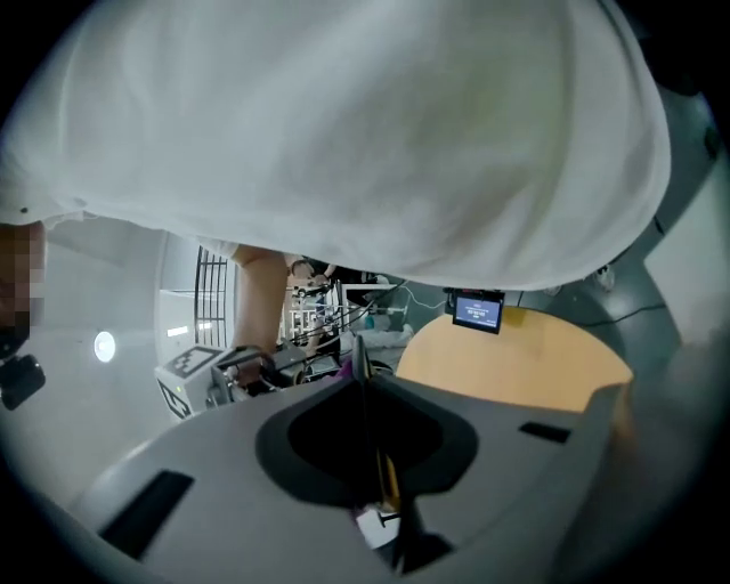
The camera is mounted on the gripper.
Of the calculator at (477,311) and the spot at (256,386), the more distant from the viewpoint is the calculator at (477,311).
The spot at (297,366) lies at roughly 18.3 cm from the camera.
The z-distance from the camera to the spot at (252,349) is 15.5 cm.
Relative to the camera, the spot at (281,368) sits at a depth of 16.9 cm.
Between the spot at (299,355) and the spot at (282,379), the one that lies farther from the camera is the spot at (299,355).
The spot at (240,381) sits 13.2 cm from the camera.
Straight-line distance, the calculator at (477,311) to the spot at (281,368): 39.6 cm.
